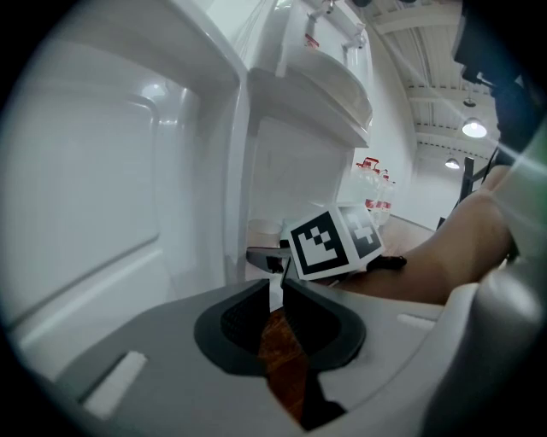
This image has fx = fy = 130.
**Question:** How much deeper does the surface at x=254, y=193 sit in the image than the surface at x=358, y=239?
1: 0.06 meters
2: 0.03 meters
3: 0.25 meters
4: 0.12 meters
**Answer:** 3

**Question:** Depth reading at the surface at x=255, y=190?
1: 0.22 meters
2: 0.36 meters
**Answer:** 2

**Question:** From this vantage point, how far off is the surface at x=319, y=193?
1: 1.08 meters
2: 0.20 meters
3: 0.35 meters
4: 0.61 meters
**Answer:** 3

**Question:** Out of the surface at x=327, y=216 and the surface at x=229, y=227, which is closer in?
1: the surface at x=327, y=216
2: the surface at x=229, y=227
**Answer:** 1

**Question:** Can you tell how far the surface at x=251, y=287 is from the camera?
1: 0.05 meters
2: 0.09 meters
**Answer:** 2

